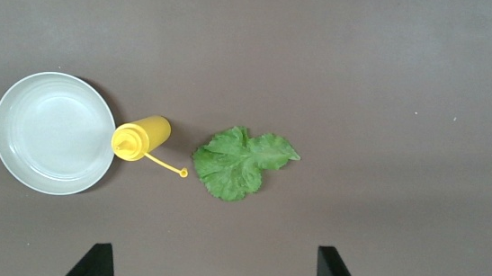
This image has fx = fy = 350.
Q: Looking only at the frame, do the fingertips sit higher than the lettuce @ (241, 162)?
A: No.
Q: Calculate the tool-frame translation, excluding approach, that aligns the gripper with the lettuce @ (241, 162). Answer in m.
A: Right 0.014 m / down 0.042 m.
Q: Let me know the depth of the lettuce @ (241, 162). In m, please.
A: About 0.560 m.
